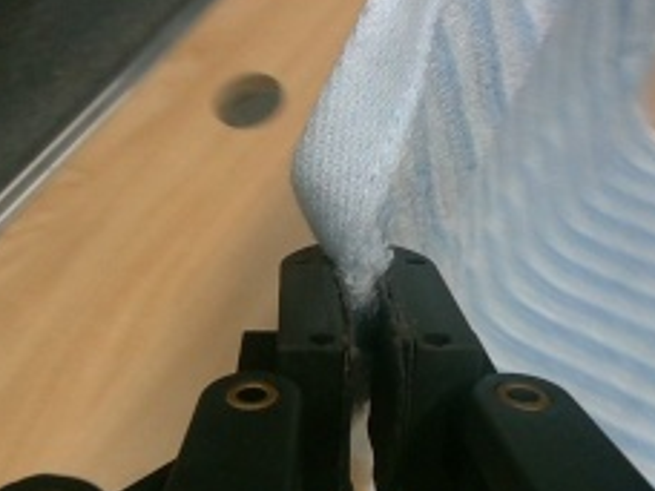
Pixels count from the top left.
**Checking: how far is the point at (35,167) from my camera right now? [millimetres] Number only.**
1334

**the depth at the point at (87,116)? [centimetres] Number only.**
137.7

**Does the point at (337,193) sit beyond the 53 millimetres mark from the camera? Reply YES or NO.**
YES

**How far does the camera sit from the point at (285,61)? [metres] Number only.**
0.454

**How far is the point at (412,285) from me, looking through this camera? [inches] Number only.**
4.1

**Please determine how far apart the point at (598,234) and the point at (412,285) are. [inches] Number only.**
11.4

